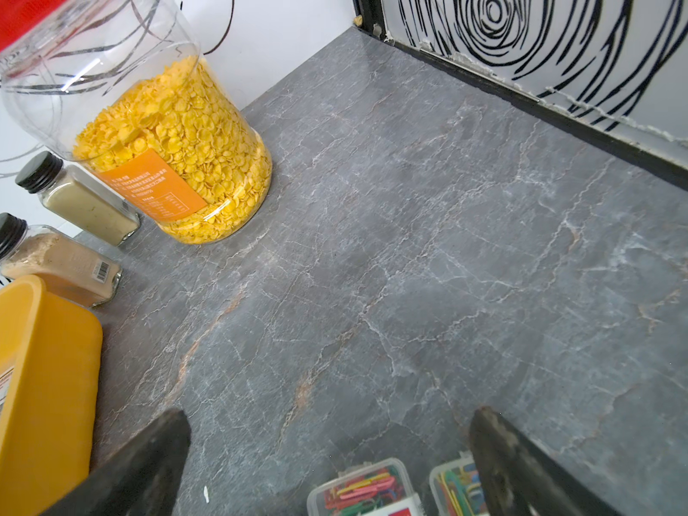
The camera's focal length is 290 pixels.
the surface at (558, 397) depth estimate - 15 cm
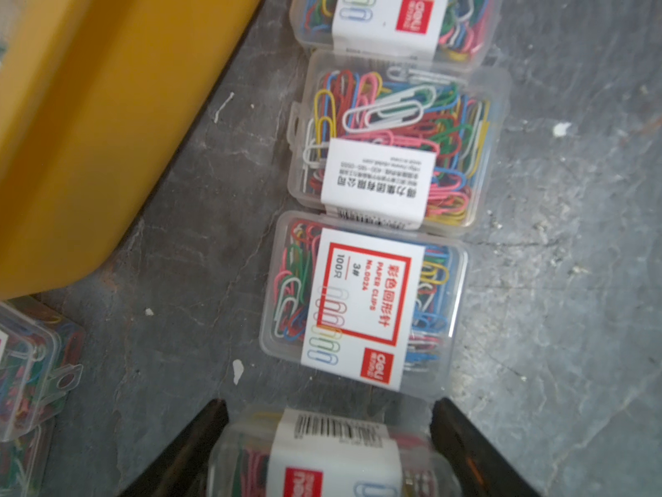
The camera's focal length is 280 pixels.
the surface at (65, 236) depth estimate - 10 cm
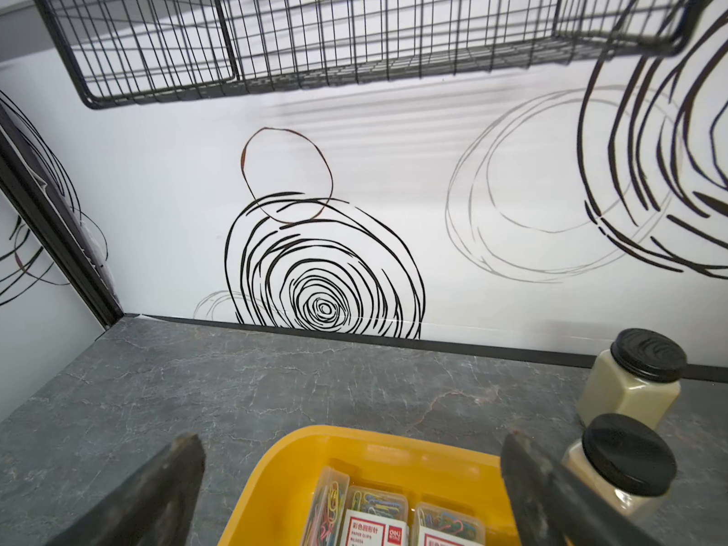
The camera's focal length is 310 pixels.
the surface at (323, 525) depth estimate - 22 cm
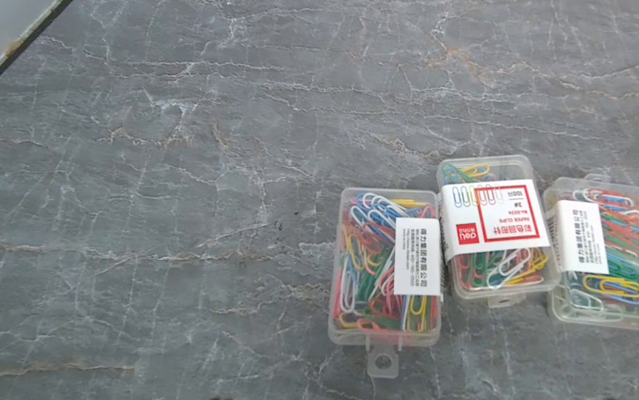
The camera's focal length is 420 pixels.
the surface at (456, 186) depth estimate - 21 cm
